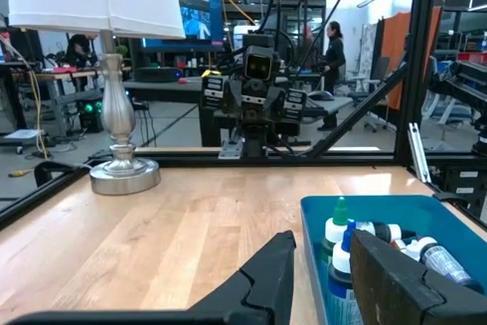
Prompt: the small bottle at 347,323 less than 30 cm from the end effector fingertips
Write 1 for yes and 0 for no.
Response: 1

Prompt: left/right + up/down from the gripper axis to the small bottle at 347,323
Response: right: 3.9 cm, then down: 15.0 cm

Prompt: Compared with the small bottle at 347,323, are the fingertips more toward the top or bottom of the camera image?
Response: top

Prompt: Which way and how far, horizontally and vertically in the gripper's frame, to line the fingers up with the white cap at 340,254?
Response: right: 3.2 cm, then down: 9.1 cm

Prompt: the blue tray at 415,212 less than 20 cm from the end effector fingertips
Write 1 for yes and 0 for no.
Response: 0

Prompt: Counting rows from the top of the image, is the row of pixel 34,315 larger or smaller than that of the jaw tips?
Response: larger

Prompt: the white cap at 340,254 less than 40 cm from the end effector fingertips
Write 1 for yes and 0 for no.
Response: 1

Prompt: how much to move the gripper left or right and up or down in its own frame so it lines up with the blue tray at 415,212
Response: right: 17.0 cm, then down: 14.1 cm

